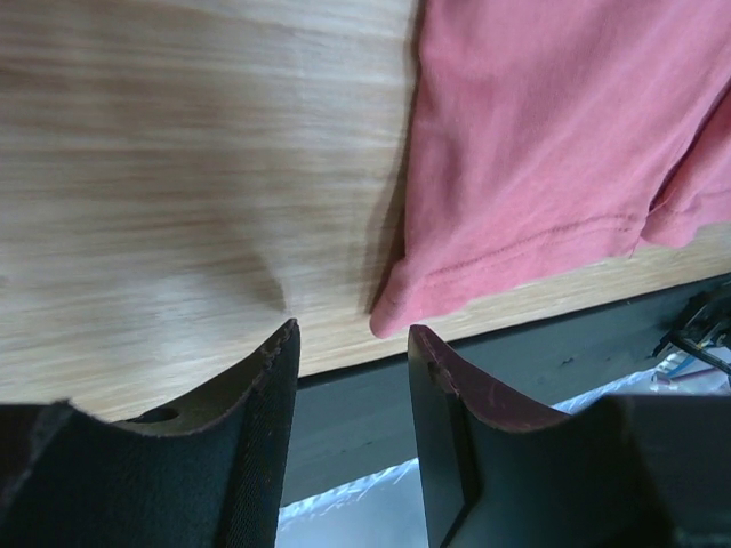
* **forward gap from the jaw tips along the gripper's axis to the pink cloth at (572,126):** 2.2 inches
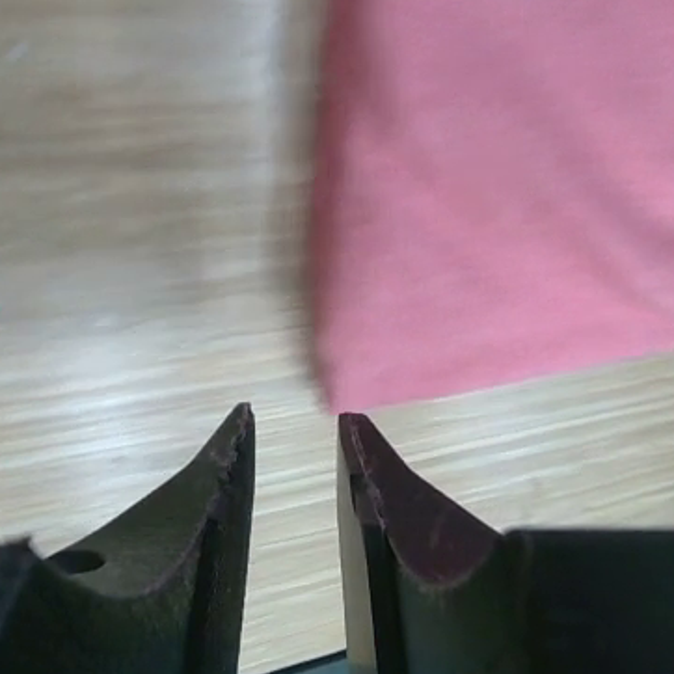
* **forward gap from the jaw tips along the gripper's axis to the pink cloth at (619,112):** 2.5 inches
